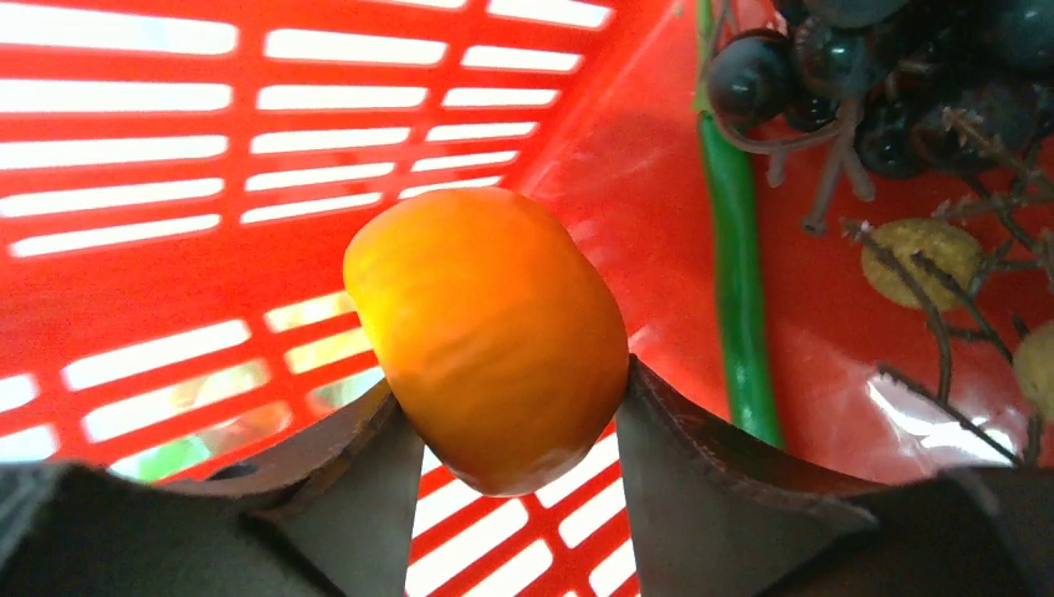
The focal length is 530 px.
Is the width of the smooth orange fruit at (491, 323) above 10 centimetres? Answer yes or no. -> no
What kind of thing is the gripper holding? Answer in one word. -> Fruit
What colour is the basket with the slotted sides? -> The basket is red.
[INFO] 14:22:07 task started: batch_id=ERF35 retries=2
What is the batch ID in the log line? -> The batch ID is ERF35.
From where the camera stands, is the smooth orange fruit at (491, 323) or the item at (733, 249) closer? -> the smooth orange fruit
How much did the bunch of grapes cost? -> I can't tell what the grapes cost from the photo.
